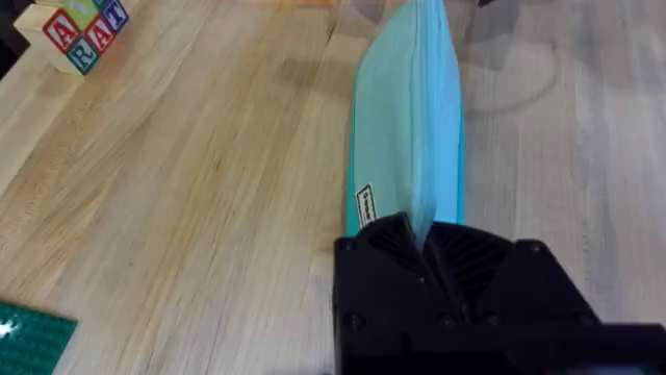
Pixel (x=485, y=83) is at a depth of 33.4cm.
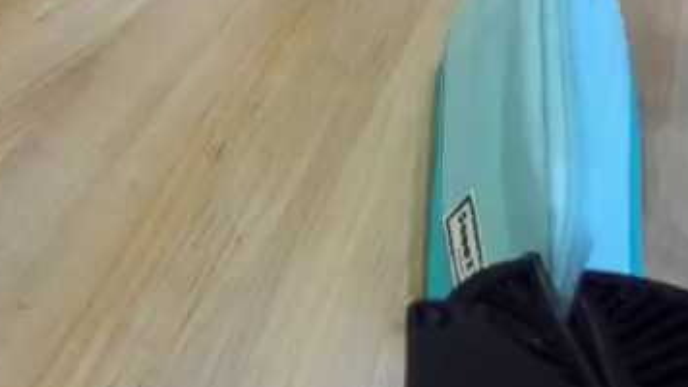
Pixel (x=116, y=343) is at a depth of 26.6cm.
